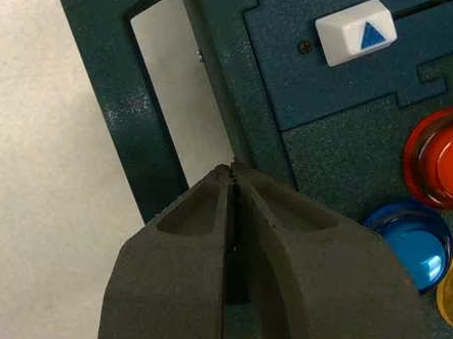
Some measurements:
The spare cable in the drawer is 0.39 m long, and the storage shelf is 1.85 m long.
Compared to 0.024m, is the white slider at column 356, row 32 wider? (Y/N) N
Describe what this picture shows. A dark gripper is positioned over a dark panel with round coloured buttons and a white knob, next to a pale surface.
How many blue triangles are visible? There is one blue triangle.
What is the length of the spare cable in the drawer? 0.39 m
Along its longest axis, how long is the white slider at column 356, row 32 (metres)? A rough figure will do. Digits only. 0.02
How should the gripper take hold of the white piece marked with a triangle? Close the jaws gently on its opposite sides and avoid twisting it.
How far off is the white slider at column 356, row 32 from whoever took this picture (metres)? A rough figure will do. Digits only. 0.12
